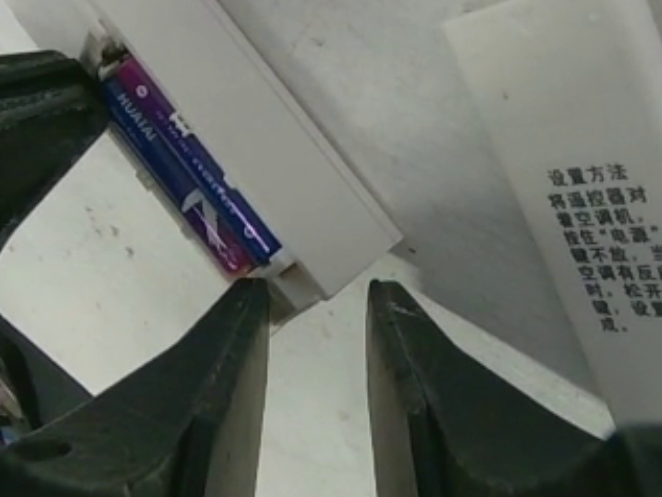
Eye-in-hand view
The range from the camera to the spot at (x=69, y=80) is 14 cm.
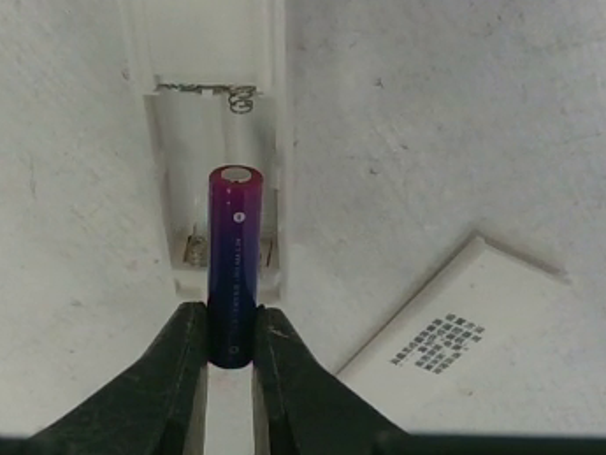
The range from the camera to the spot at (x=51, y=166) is 17 cm.
